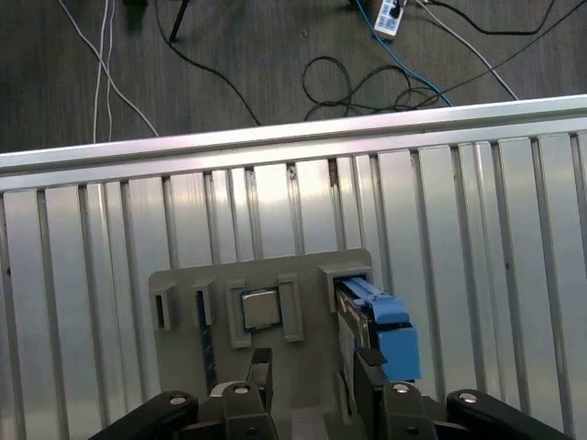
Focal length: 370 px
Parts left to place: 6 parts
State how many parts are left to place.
There are 6 parts left to place.
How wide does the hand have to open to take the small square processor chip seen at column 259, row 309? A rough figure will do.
3 cm
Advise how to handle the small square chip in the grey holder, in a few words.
Hold it gently by its edges.
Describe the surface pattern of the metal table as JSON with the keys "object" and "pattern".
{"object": "metal table", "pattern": "parallel grooves"}
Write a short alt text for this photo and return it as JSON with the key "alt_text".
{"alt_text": "A two-fingered gripper above a grey holder with a square chip and a blue-topped part, on a slotted metal table"}
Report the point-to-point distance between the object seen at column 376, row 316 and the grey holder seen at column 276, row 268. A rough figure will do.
16 cm
